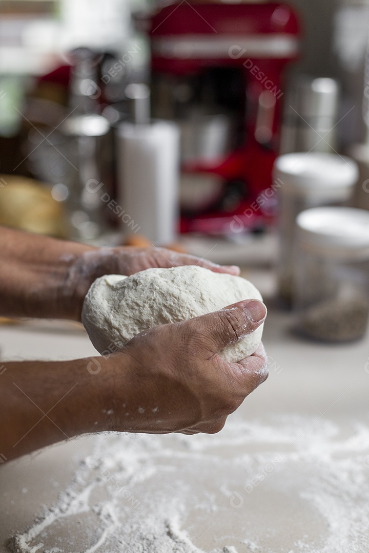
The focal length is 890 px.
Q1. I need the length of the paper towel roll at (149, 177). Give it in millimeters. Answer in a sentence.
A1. The longest side of the paper towel roll at (149, 177) is approximately 191 millimeters.

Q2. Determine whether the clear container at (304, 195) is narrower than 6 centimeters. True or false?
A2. false

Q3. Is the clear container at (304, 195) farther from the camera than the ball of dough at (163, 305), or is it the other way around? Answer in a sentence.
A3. Of the clear container at (304, 195) and the ball of dough at (163, 305), the one sitting further away is the clear container.

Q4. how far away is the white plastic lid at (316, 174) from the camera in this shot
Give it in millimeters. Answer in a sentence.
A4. The distance from the camera to the white plastic lid at (316, 174) is 1255 millimeters.

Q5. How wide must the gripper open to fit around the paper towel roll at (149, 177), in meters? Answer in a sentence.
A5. A grasp on the paper towel roll at (149, 177) requires a jaw opening of about 0.097 meters.

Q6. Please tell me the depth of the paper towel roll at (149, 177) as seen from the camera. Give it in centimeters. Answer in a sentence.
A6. Looking through the camera, the paper towel roll at (149, 177) is about 143.0 centimeters away.

